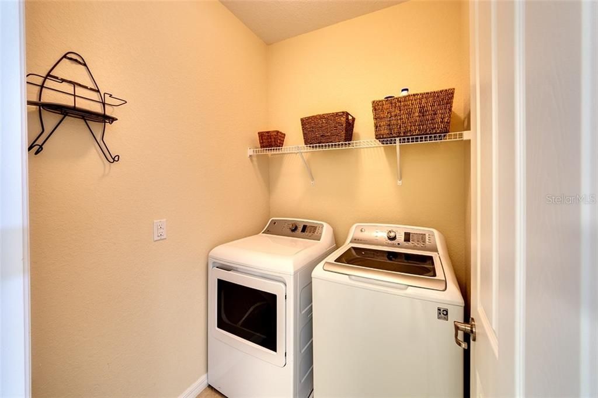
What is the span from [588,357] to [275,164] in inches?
83.9

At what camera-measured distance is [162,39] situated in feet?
4.38

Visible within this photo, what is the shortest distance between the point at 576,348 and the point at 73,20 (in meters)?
1.79

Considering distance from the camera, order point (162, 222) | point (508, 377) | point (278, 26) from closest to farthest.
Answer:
point (508, 377) < point (162, 222) < point (278, 26)

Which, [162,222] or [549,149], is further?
[162,222]

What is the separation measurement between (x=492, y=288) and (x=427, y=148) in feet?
4.36

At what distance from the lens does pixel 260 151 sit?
1.97 m

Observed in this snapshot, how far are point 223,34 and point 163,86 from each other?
79 centimetres

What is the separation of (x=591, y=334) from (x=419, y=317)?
0.89 meters

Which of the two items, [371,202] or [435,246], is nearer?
[435,246]

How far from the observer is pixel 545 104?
12.8 inches

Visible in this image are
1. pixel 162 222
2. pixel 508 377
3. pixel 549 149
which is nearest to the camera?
pixel 549 149

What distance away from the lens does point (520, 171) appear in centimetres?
39

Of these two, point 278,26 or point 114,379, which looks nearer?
point 114,379

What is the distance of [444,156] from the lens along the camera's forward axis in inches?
63.0

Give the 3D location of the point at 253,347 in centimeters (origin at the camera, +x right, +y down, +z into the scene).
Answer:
(-28, 93, 140)

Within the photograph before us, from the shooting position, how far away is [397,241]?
1582 mm

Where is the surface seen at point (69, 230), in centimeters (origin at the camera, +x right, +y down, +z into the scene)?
(-101, 14, 98)

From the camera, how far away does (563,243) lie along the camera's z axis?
0.98ft

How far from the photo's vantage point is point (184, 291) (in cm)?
146

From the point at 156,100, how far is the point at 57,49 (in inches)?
16.2

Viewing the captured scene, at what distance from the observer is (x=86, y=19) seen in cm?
101

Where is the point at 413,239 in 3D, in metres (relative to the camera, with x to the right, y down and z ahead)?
(0.80, 0.28, 1.56)
